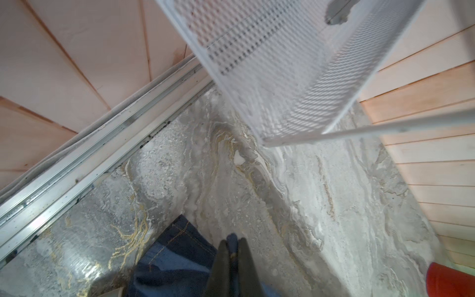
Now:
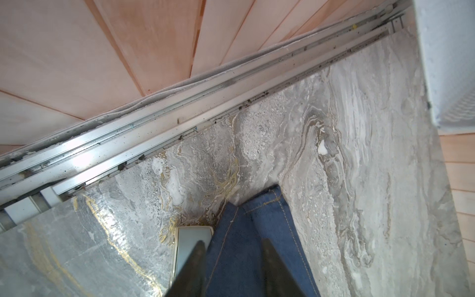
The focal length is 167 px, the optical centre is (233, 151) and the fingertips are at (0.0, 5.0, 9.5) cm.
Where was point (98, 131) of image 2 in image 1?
out of view
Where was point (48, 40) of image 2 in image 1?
out of view
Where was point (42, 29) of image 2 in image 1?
out of view
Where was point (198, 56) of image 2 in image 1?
[61, 118]
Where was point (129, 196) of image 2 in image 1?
[17, 292]
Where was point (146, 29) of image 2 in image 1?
out of view
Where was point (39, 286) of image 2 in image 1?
out of view
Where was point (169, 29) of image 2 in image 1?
out of view
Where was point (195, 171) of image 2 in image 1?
[94, 235]
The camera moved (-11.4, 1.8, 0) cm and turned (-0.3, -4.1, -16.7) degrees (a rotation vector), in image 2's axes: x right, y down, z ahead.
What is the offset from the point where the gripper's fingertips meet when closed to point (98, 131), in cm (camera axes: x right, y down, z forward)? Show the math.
In image 1: out of view, so can't triangulate
Depth by eye ≈ 18.0 cm
Right of the camera = (x - centre x) × depth / focal length = (98 - 233) × 18.0 / 167 = -14.6 cm
Down from the camera = (y - centre y) × depth / focal length = (131 - 151) × 18.0 / 167 = -2.2 cm
From the fingertips = (right, down, depth) - fingertips = (-14.6, -2.2, 18.0) - (0.0, 5.0, 9.5) = (-14.6, -7.2, 8.5) cm
If I closed now, would that point be between the fingertips? no
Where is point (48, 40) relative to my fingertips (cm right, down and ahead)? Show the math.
In image 1: out of view, so can't triangulate
Depth by eye ≈ 9.0 cm
Right of the camera ≈ -10.0 cm
Down from the camera ≈ -5.7 cm
From the fingertips = (right, down, depth) - fingertips = (-10.0, -5.7, 9.0) - (0.0, 5.0, 9.5) = (-10.0, -10.7, -0.5) cm
If I closed now, would that point be between the fingertips? no
